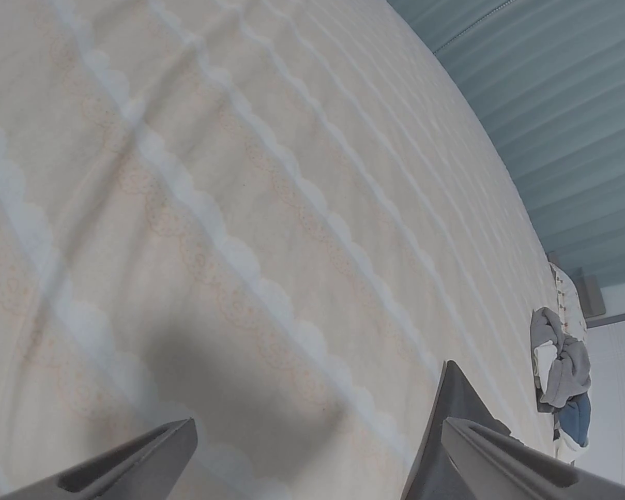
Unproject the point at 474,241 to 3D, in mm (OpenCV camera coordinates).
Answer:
(240, -19, 363)

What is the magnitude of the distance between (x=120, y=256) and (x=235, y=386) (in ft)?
0.254

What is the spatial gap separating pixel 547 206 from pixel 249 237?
68.83 inches

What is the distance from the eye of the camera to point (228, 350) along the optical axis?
0.114m

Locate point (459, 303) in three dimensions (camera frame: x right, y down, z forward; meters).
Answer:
(0.163, 0.055, 0.268)

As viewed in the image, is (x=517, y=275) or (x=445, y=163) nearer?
(x=445, y=163)

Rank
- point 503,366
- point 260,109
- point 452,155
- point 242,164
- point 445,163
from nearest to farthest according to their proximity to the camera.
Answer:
point 242,164 < point 260,109 < point 503,366 < point 445,163 < point 452,155

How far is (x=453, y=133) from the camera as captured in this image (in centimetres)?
52.0

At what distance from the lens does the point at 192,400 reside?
0.314 feet

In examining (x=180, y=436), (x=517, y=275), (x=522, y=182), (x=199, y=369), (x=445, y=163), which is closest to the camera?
(x=180, y=436)

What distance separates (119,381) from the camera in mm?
82

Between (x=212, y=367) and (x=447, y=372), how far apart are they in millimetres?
202

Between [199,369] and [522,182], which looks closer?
[199,369]

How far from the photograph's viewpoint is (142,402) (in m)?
0.084

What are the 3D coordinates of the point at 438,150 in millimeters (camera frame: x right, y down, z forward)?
(197, -163, 398)

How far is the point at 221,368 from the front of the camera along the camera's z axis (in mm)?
109

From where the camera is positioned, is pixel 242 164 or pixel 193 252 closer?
pixel 193 252

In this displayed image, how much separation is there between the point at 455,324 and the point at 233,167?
24.8cm

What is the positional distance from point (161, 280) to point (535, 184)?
1.732 m

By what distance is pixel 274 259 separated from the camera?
14.8 centimetres

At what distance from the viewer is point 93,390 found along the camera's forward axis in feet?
0.245

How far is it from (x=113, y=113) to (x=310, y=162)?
0.131m

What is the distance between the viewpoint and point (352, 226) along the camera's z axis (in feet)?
0.655
